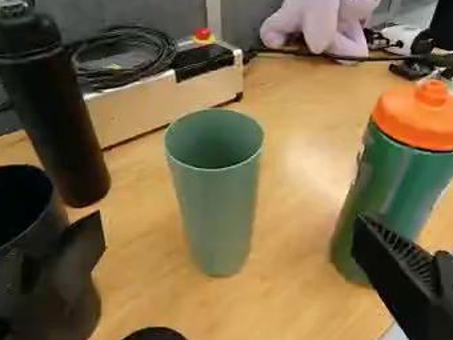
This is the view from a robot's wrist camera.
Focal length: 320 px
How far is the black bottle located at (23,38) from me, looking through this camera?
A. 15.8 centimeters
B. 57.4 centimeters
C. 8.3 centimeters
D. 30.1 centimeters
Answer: D.
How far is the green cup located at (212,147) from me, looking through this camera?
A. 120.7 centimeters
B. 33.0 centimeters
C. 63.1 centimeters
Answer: B.
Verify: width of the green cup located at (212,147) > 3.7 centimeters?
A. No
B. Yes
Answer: B.
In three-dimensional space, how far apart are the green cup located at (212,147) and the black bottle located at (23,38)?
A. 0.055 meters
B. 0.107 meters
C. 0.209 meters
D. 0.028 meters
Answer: C.
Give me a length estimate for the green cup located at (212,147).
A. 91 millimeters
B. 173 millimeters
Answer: B.
